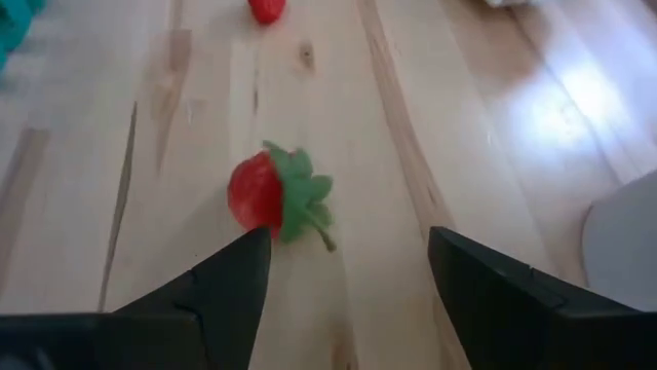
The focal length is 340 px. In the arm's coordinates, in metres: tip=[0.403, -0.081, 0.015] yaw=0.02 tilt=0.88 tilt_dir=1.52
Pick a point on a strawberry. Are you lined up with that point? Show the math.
Strawberry: at (274, 193)
Where the gripper would land, going straight down: (348, 265)
Gap right in the picture ≈ -0.030 m
Gap up in the picture ≈ 0.024 m
Picture right, in the arm's axes = (cos(yaw), sin(yaw)) = (cos(0.02), sin(0.02)) = (1.000, 0.020)
Picture up, in the arm's axes = (-sin(yaw), cos(yaw)) = (-0.020, 1.000)
Move = gap right × picture right + gap up × picture up = -0.030 × (1.000, 0.020) + 0.024 × (-0.020, 1.000) = (-0.030, 0.023) m
Goal = tip + move = (0.403, -0.081) + (-0.030, 0.023) = (0.373, -0.058) m
Length of the move = √((-0.030)² + 0.023²) = 0.038 m
Lined up (within 0.02 m)? 0.038 ≥ 0.02, so no
